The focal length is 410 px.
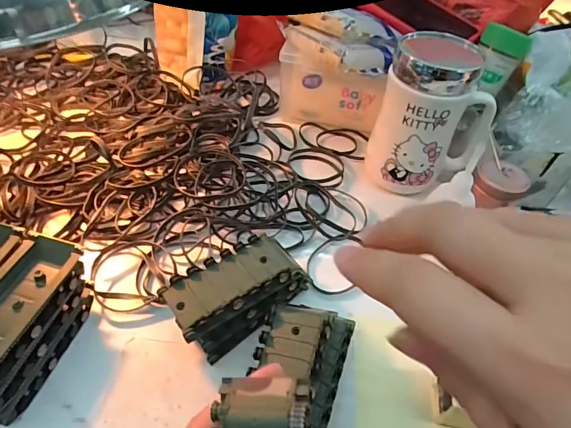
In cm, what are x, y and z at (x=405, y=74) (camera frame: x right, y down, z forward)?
(10.3, -11.9, 35.4)

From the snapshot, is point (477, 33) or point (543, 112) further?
point (477, 33)

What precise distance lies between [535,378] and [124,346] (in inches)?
10.50

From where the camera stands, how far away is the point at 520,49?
0.437m

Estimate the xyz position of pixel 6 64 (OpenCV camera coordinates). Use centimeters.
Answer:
(-34.8, -18.6, 51.3)

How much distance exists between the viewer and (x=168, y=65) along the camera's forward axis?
19.38 inches

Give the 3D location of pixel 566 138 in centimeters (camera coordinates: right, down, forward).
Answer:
(27.1, -7.3, 39.8)

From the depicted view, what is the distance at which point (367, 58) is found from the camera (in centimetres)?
39.3

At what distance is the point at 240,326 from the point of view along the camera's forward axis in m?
0.291

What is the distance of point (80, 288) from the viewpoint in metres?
0.293

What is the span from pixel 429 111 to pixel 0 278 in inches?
13.60

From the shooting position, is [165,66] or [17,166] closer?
[17,166]

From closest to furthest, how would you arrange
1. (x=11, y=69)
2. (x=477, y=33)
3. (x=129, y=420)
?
1. (x=129, y=420)
2. (x=477, y=33)
3. (x=11, y=69)

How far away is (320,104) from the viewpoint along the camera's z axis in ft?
1.576

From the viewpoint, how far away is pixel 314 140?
1.572 feet

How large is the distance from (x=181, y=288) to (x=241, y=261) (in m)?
0.046

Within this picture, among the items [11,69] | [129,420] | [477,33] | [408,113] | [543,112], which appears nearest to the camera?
[129,420]

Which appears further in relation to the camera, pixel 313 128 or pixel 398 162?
pixel 313 128

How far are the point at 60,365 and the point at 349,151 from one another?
0.345 meters

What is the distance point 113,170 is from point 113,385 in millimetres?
192

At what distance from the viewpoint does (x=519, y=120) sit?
421 millimetres

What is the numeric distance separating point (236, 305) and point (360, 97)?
11.52 inches

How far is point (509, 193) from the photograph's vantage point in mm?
346
